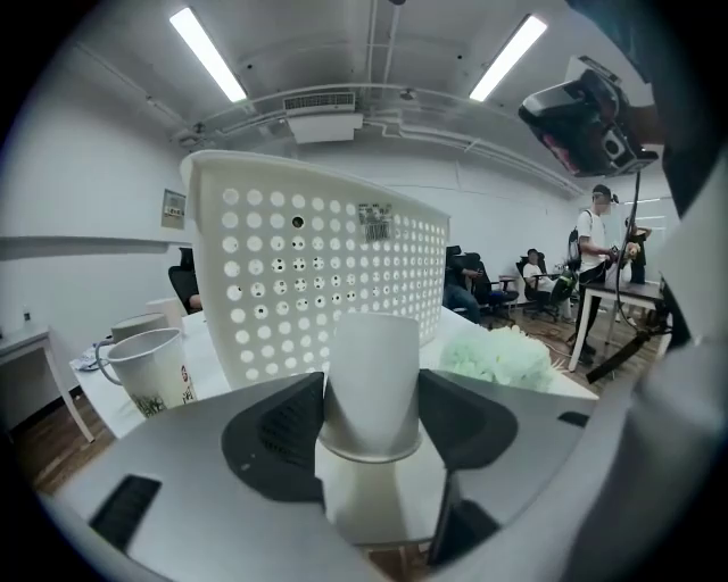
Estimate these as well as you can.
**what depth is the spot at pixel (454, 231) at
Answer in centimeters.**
It's roughly 254.5 centimeters from the lens.

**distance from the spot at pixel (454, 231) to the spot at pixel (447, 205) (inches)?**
That's roughly 17.4 inches.

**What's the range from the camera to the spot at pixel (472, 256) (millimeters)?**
2543 millimeters.

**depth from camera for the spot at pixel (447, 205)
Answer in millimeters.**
It's roughly 2476 millimeters from the lens.

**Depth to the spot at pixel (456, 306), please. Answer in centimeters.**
Close to 201.0 centimeters.

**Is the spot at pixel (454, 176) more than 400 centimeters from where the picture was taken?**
no

